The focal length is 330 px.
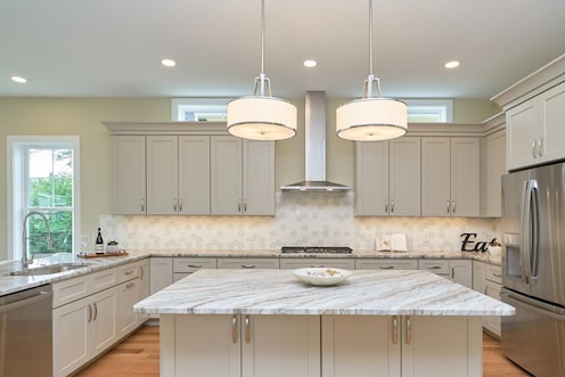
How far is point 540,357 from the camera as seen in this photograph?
2.35 m

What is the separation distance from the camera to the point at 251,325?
1.78m

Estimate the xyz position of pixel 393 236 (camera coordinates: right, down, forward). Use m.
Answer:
(1.43, 0.62, 4.07)

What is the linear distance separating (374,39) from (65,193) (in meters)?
4.30

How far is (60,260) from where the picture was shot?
3.33m

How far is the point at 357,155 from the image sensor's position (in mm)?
4120

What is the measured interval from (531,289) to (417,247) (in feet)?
5.82

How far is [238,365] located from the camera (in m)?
1.77

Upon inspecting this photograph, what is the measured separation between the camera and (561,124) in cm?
230

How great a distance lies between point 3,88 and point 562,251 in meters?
5.97

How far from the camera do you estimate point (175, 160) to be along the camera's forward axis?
4.17m

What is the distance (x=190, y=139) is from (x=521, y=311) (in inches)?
152

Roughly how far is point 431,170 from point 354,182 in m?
0.95

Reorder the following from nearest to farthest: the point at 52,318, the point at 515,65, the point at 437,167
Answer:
the point at 52,318 → the point at 515,65 → the point at 437,167

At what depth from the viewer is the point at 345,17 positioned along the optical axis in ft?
8.43

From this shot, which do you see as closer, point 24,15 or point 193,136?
point 24,15

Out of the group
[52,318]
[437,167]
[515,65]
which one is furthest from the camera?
[437,167]

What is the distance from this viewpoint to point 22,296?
2123 mm

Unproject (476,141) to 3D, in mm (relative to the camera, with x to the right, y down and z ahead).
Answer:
(2412, -571, 3964)

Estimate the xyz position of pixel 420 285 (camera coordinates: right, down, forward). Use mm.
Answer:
(858, 600, 1942)

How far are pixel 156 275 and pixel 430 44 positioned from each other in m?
3.74

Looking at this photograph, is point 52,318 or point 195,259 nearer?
point 52,318

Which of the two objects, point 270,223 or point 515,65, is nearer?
point 515,65
